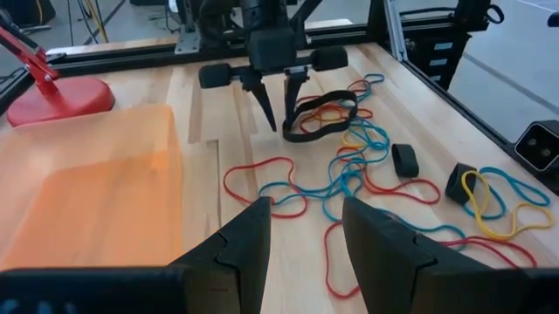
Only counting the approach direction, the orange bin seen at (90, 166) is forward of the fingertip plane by 9.6 in.
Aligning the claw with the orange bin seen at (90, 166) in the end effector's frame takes 10.3 in left and 3.0 in down.
